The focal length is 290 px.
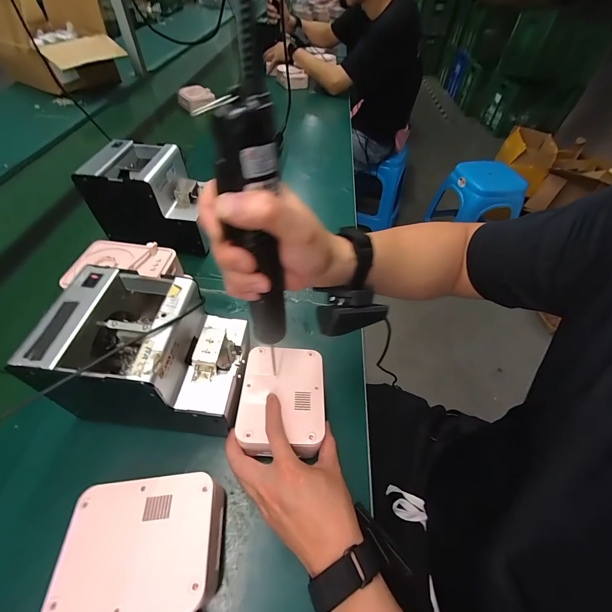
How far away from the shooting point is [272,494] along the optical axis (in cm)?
27.5

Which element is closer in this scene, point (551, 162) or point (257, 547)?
point (257, 547)

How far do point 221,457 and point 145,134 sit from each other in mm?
1268

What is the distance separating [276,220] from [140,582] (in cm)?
30.8

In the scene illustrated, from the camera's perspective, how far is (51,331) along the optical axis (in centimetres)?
27.0

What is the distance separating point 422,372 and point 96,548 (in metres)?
1.26

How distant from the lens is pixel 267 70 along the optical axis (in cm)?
126.9

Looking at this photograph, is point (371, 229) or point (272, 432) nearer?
point (272, 432)

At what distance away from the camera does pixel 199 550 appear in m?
0.25

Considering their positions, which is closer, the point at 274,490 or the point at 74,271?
the point at 274,490

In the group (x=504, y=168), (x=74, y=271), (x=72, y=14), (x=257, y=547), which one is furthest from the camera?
(x=504, y=168)

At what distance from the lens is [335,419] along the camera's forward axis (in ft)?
1.27

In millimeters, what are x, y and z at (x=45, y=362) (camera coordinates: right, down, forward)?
(-222, 48, 250)

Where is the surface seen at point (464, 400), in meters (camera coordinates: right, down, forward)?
(0.671, 0.399, 1.238)

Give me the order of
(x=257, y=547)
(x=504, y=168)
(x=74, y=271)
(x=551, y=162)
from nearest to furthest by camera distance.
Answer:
(x=257, y=547) < (x=74, y=271) < (x=504, y=168) < (x=551, y=162)

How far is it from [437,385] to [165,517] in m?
1.25

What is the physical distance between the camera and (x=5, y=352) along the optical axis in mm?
476

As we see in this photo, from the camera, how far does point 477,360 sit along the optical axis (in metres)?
1.27

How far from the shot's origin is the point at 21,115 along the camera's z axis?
2.996ft

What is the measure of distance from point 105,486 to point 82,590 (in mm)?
73

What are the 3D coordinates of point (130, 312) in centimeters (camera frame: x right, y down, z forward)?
(-21.1, 0.7, 35.1)

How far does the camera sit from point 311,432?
318mm

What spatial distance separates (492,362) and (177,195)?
134.7 cm
